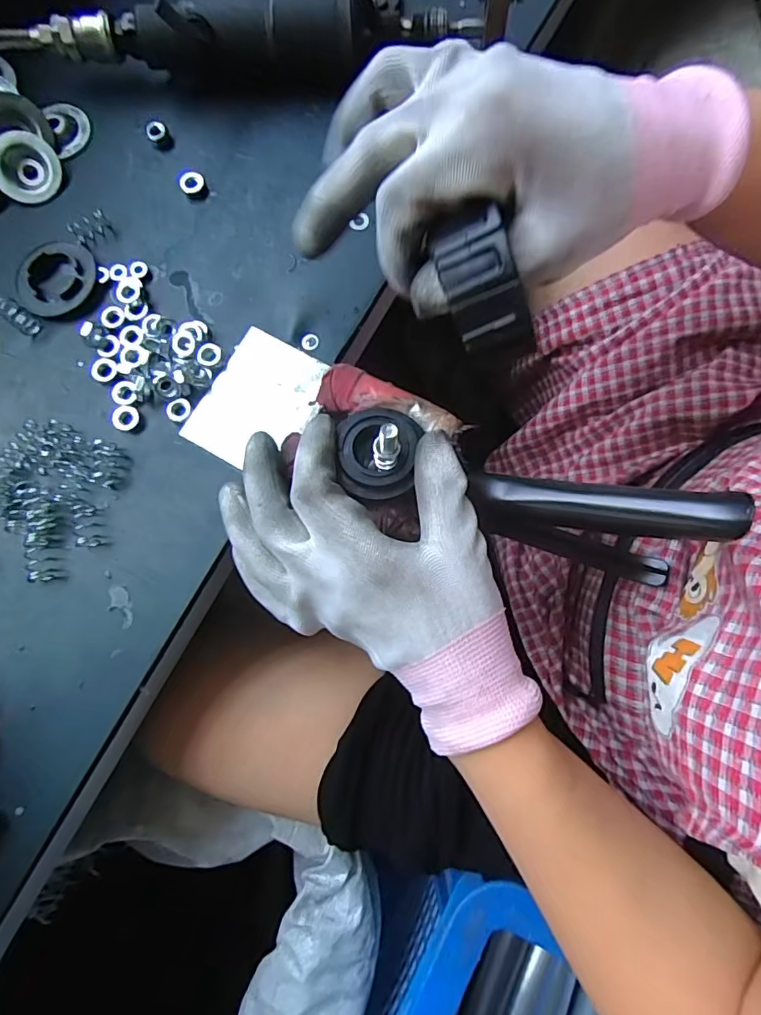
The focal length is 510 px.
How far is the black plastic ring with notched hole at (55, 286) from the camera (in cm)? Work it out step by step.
Opposite edges: (15, 280), (97, 280)
Actual size: about 4.7 cm
Size in pixels = 97 - 15 = 82 px
Distance = focal length * actual size / size in pixels = 510 * 4.7 / 82 = 29.2 cm
